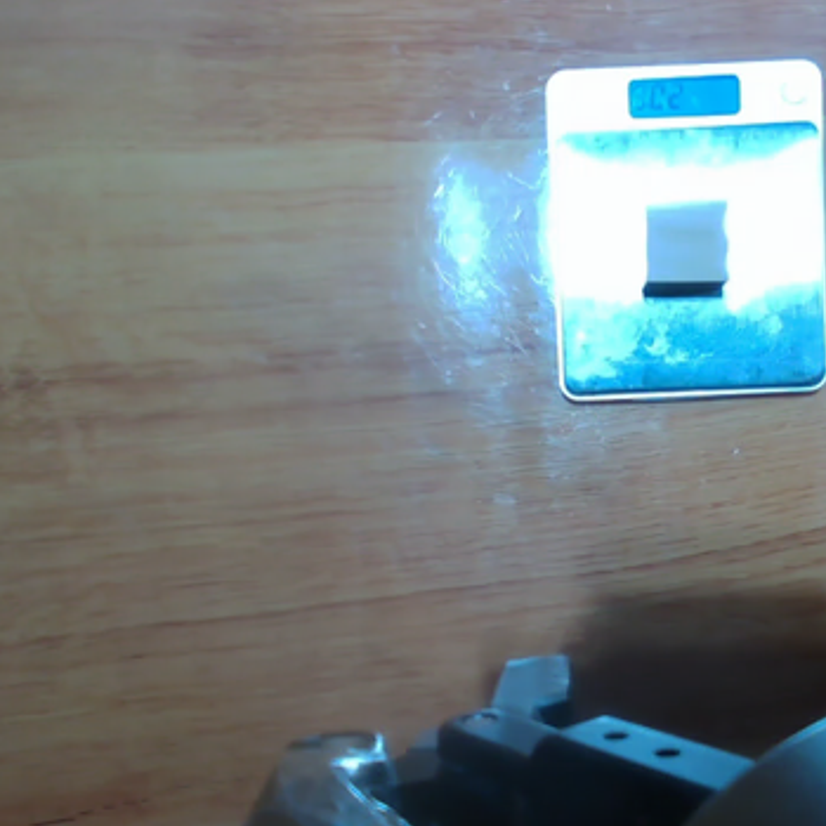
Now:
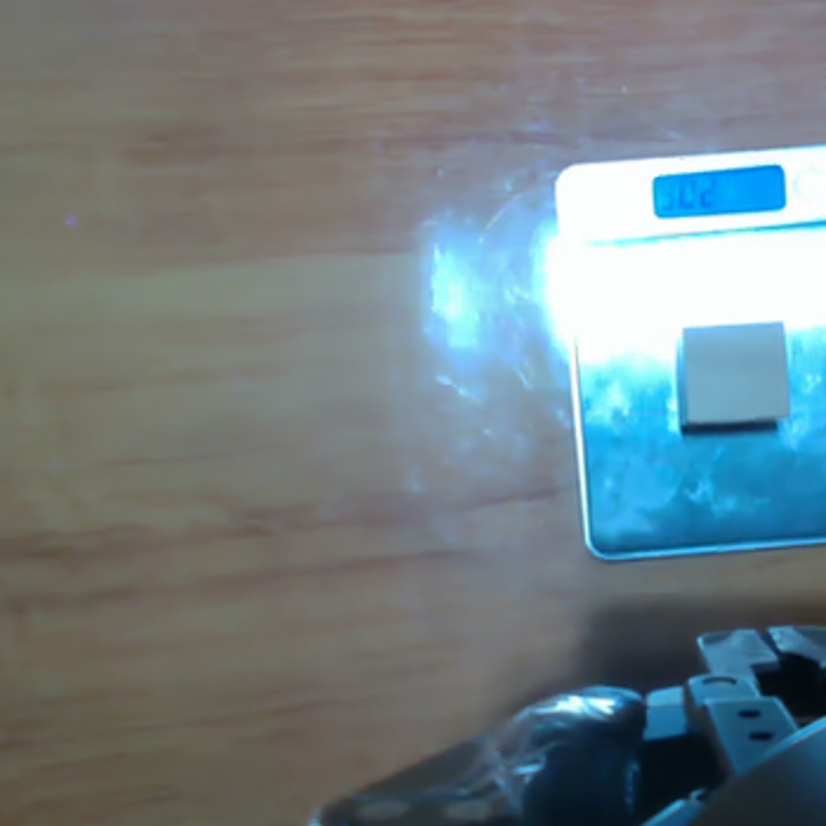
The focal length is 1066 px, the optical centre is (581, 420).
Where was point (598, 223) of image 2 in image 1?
[580, 119]
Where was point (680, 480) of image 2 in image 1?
[640, 335]
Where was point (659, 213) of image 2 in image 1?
[633, 113]
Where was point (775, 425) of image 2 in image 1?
[720, 291]
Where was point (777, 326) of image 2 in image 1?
[723, 205]
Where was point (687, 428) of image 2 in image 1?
[648, 290]
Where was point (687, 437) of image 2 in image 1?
[648, 299]
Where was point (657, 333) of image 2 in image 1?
[626, 213]
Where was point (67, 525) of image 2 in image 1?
[128, 357]
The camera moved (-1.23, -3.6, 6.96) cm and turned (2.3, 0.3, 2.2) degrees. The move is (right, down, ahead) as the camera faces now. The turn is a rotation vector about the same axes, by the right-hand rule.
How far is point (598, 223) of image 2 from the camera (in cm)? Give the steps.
Same point in image 1: (580, 119)
Lens distortion: small
Without the rotation = (580, 119) rotated by (-2.3, -0.3, -2.2) degrees = (564, 165)
Disparity in y = 165 - 223 = -58 px
Pixels from centre = 165 - 420 = -255 px
Depth = (focal length · move down - pixels from centre · move ahead) / disparity = (1066 · (-3.6) - (-255) · 6.96) / (-58) = (-3837.6 - (-1774.8)) / (-58) = -2062.8 / (-58) = 35.6 cm
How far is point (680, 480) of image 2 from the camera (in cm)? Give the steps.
Same point in image 1: (640, 335)
Lens distortion: small
Without the rotation = (640, 335) rotated by (-2.3, -0.3, -2.2) degrees = (632, 376)
Disparity in y = 376 - 480 = -104 px
Pixels from centre = 376 - 420 = -44 px
Depth = (focal length · move down - pixels from centre · move ahead) / disparity = (1066 · (-3.6) - (-44) · 6.96) / (-104) = (-3837.6 - (-306.24)) / (-104) = -3531.36 / (-104) = 34.0 cm
